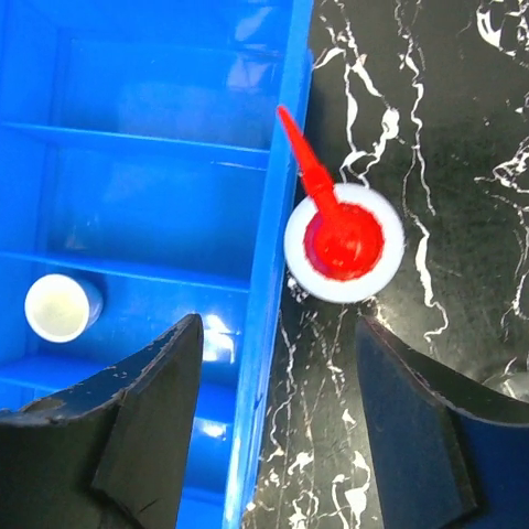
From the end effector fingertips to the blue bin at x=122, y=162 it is 9.1 inches.
